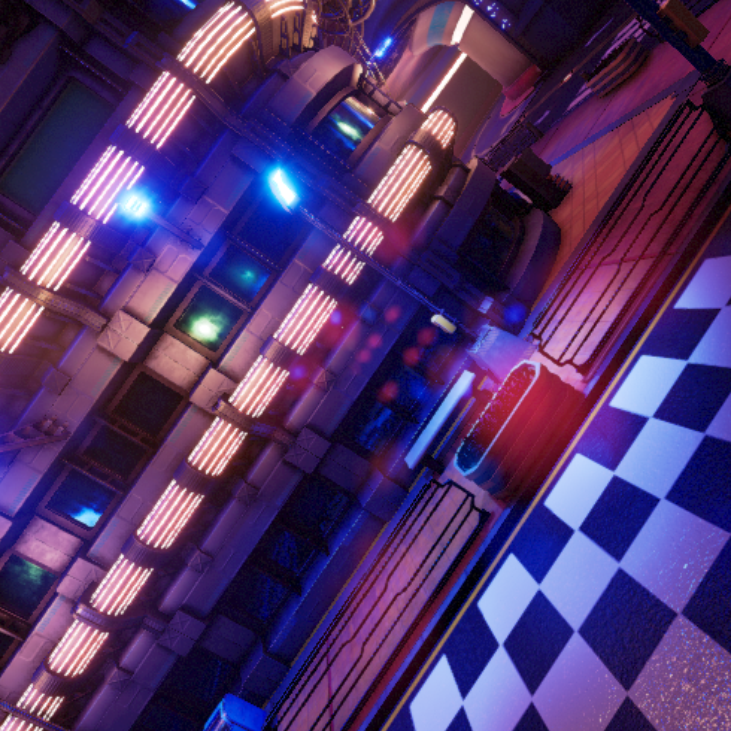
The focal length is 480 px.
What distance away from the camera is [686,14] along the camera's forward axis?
742 centimetres

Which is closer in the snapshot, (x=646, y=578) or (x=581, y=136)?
(x=646, y=578)

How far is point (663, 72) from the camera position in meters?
13.1

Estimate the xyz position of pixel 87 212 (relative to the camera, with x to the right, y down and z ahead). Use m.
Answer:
(-5.41, -3.01, 9.53)

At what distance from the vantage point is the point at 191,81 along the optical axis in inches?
375

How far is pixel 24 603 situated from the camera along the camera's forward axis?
38.6 ft

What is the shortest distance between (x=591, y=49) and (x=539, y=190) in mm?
19411

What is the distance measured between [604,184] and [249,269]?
939 centimetres

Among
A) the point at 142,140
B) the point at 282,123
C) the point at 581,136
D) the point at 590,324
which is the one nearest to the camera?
the point at 590,324

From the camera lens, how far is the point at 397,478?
11.7m

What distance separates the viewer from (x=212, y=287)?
1087cm

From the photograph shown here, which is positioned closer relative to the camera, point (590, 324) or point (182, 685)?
point (590, 324)

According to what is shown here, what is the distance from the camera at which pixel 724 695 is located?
3.88 m

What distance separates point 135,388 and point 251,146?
20.1ft

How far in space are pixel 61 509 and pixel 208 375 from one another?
15.7 ft

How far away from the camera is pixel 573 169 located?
599 inches

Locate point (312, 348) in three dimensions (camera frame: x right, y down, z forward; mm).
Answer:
(-1173, -413, 10918)

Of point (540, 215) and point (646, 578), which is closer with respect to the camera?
point (646, 578)

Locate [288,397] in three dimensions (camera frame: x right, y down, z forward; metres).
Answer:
(-1.77, 0.73, 11.33)

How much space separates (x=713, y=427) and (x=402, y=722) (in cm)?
609

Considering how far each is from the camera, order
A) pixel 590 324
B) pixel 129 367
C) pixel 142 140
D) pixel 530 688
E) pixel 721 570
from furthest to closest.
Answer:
pixel 129 367 > pixel 142 140 > pixel 590 324 > pixel 530 688 > pixel 721 570

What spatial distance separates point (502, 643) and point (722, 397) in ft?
13.8

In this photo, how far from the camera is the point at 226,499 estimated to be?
1143cm
